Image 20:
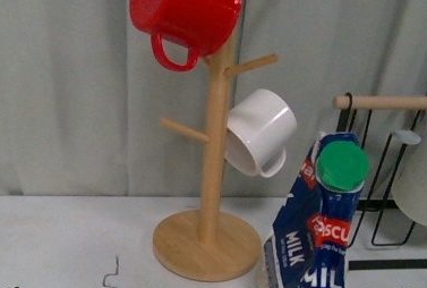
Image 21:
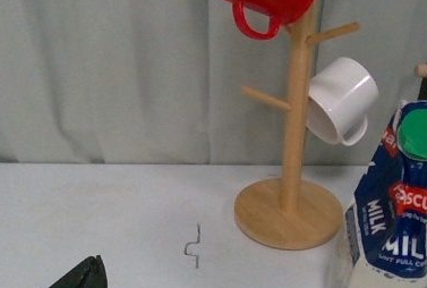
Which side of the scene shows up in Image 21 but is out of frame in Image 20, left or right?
left

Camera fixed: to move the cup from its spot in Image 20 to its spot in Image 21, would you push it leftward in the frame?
no

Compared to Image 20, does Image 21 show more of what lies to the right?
no

